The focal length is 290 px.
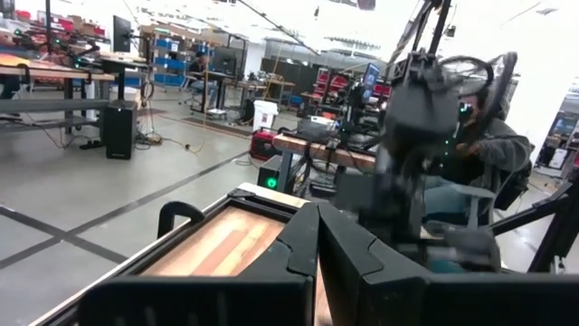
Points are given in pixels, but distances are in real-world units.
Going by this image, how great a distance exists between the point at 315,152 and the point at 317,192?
1032mm

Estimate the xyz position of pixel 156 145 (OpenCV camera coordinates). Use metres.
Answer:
(-1.813, -0.269, 3.938)

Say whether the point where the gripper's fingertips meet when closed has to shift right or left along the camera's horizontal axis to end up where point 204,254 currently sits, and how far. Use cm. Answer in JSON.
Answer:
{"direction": "left", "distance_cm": 17.9}

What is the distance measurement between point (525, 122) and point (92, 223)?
564.3 cm

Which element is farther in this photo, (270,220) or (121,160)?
(121,160)

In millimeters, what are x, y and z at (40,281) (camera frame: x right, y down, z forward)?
(-1281, 591, 1478)

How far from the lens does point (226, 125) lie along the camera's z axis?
5404mm

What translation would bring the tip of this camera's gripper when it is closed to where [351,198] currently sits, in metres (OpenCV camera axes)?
(0.044, 0.011, 0.153)

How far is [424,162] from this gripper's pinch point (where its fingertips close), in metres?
0.210

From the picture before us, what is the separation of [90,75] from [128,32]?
32.77 inches

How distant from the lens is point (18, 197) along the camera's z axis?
2.155 metres

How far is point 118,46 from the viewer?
3.646 metres

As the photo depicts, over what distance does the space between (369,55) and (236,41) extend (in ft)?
7.727

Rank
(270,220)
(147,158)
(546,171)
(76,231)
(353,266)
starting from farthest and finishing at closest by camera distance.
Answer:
1. (546,171)
2. (147,158)
3. (76,231)
4. (270,220)
5. (353,266)

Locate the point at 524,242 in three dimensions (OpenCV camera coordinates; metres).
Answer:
(2.371, 0.782, 2.947)

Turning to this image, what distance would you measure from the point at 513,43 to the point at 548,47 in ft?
1.472

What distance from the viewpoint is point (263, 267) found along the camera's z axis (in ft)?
0.198

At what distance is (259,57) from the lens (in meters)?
5.242

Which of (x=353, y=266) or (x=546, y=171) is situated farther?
(x=546, y=171)

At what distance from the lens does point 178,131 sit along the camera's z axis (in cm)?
468.8

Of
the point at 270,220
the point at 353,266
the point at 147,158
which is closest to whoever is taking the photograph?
the point at 353,266

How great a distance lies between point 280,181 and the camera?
201.1cm

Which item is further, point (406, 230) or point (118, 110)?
point (118, 110)

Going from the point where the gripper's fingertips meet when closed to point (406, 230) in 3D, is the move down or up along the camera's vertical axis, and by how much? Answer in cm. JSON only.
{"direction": "down", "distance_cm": 4.0}

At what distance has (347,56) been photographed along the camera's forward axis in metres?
4.963

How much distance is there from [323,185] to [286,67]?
9.961 feet

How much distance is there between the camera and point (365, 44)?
4848 mm
